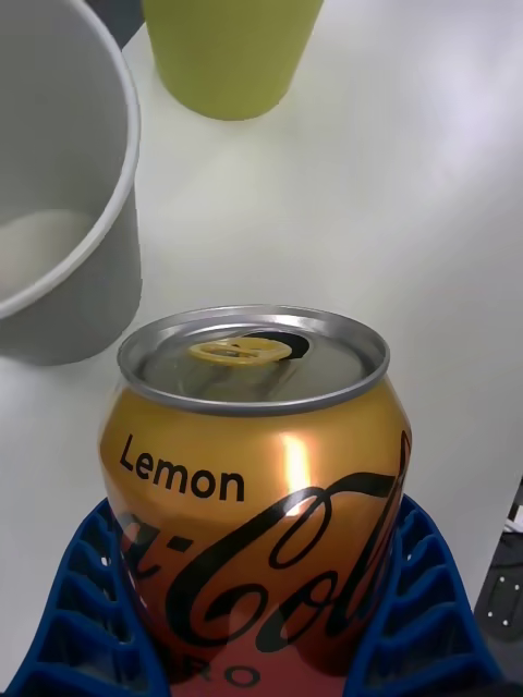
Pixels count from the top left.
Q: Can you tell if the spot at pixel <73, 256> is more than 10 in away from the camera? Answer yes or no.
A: no
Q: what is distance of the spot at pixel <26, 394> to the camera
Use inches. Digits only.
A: 15.4
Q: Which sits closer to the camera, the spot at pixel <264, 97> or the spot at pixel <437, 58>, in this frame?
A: spot at pixel <264, 97>
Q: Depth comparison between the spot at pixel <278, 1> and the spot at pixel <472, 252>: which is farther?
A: spot at pixel <472, 252>
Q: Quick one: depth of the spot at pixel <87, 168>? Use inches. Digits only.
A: 13.8
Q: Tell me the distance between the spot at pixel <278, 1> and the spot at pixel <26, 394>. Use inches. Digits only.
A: 15.6
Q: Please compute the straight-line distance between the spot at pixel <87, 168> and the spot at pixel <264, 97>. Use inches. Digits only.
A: 8.8
